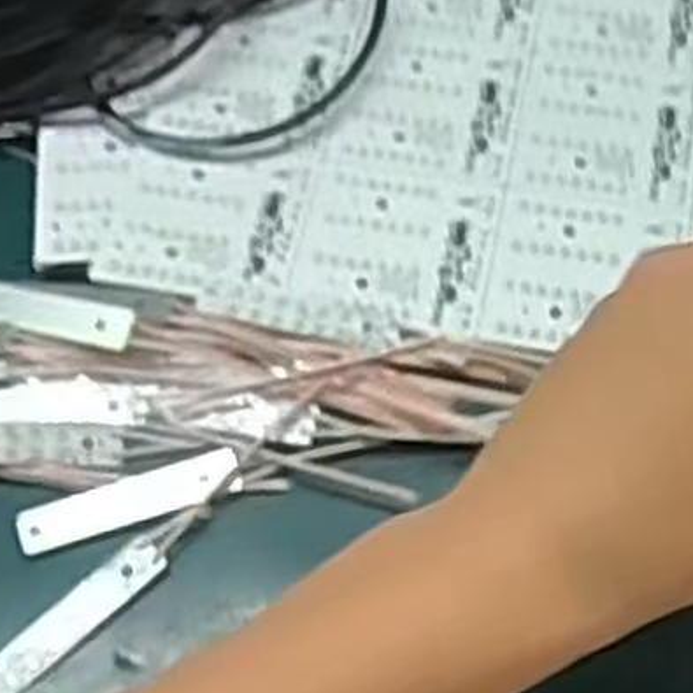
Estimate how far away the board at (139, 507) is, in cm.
36.5
